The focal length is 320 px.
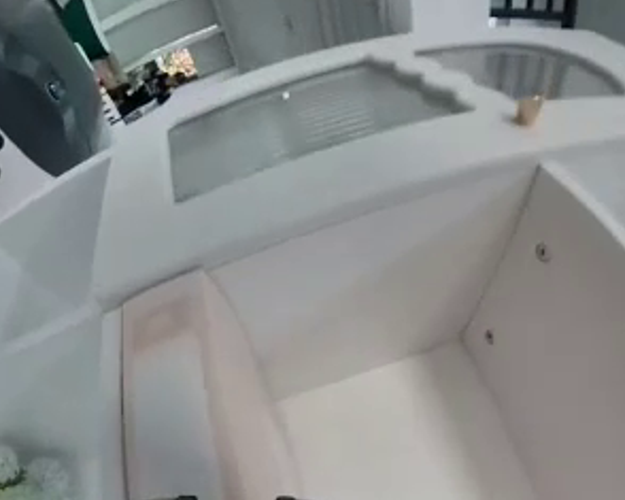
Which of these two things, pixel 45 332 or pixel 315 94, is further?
pixel 315 94

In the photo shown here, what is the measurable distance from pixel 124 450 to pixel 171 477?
0.110 feet

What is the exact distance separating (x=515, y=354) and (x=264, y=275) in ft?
0.817

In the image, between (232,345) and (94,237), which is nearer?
(232,345)

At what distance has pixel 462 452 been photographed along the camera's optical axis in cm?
28.8

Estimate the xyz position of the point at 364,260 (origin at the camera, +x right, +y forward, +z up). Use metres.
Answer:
(0.036, 0.229, -0.007)

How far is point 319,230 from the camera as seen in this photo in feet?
0.642

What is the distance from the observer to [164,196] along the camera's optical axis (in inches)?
8.81

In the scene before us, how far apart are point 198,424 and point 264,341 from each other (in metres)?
0.142

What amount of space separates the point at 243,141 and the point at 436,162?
0.160m

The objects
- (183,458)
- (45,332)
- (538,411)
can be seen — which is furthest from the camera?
(538,411)

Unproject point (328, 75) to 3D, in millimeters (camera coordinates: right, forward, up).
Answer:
(22, 357, 190)

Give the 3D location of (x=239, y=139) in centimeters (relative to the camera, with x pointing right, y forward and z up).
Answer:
(-6.2, 28.9, 10.0)

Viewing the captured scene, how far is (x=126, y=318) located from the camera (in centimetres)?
16.1

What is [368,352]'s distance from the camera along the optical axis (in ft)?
1.086

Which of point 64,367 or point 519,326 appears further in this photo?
point 519,326

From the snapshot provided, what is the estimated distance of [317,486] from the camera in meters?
0.277

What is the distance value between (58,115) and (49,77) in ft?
0.291

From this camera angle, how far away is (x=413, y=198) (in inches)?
8.06

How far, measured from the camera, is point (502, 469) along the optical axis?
26.9 centimetres

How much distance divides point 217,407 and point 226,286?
9.1 centimetres

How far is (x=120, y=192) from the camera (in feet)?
0.810

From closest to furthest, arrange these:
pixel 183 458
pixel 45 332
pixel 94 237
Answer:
pixel 183 458 < pixel 45 332 < pixel 94 237
